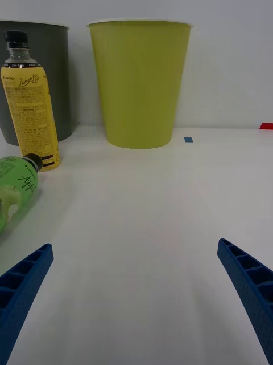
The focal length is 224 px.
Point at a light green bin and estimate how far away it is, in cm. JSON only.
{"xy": [140, 86], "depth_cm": 41.2}
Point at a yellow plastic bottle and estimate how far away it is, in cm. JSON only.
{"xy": [29, 97], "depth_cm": 32.8}
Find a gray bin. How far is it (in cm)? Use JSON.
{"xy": [59, 80], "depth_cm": 46.5}
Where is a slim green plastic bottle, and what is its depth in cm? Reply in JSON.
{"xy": [15, 186], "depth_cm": 26.0}
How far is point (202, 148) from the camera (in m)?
0.495
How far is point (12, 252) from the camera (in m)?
0.235
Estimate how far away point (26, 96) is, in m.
0.327
